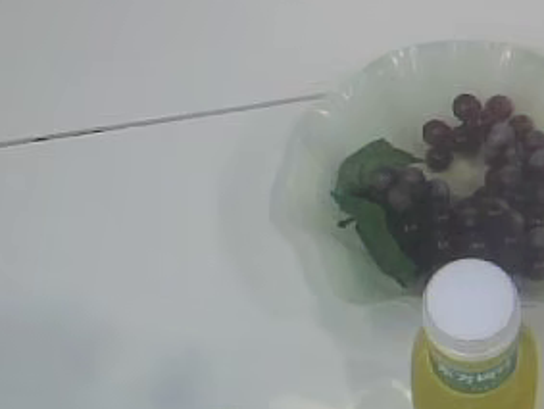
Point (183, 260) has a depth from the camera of 0.662 meters.
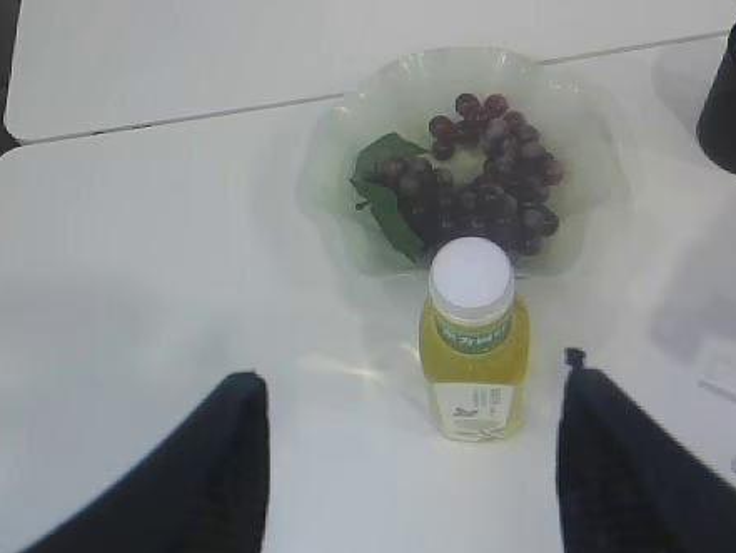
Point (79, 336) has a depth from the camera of 0.635 meters.
